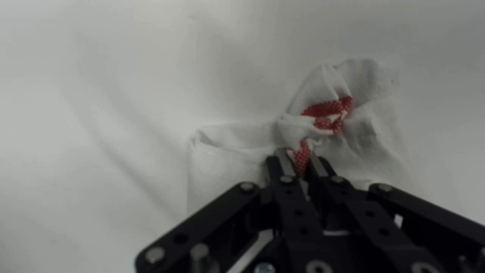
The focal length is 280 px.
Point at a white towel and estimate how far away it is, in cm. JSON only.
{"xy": [337, 123], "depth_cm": 16.8}
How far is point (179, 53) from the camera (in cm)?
17.3
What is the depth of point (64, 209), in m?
0.223
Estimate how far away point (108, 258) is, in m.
0.235
